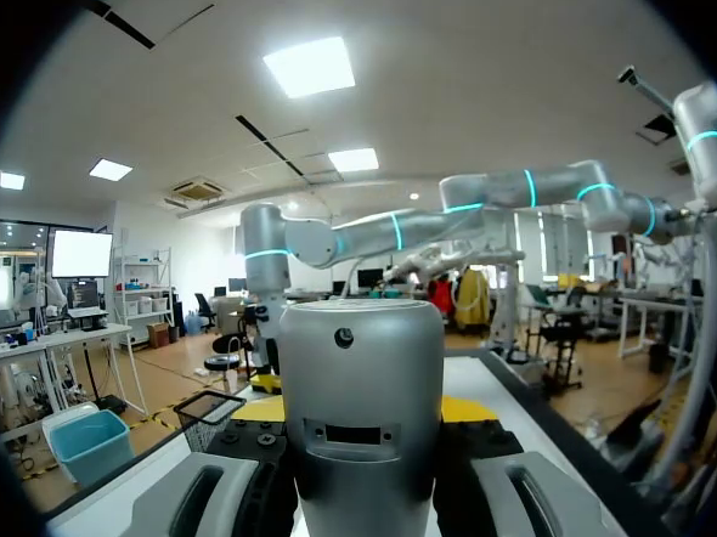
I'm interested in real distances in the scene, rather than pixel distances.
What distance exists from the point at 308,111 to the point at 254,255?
2.270m

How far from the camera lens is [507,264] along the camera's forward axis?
6.361ft

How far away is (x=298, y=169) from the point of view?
139.22 inches

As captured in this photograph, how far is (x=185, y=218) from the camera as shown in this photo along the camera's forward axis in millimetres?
4487

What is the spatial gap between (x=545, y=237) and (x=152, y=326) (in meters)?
7.212

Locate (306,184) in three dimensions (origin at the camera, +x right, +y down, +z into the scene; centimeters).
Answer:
(-88.0, -144.1, 416.0)

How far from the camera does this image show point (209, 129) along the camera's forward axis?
2.097m

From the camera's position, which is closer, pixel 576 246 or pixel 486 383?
pixel 486 383

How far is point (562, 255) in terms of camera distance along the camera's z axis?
3.653m

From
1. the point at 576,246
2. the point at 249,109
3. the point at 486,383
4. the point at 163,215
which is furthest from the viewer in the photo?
the point at 163,215

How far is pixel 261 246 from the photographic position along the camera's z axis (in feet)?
1.617

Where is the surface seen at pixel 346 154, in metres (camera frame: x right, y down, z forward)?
(-0.160, -1.490, 3.141)

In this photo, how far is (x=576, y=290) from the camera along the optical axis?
2.119m

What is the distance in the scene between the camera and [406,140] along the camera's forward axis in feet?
9.218

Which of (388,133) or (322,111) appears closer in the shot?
(322,111)

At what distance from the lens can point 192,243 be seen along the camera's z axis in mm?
4767

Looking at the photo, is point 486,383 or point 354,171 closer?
point 486,383

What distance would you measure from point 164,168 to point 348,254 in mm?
3557

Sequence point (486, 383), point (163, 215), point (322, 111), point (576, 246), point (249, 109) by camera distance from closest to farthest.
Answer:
point (486, 383), point (249, 109), point (322, 111), point (576, 246), point (163, 215)

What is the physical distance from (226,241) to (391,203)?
12.942 ft

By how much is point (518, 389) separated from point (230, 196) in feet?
16.258

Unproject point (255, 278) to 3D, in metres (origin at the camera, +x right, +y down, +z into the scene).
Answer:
(-0.207, 0.018, 0.490)

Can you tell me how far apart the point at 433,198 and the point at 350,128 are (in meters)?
2.611
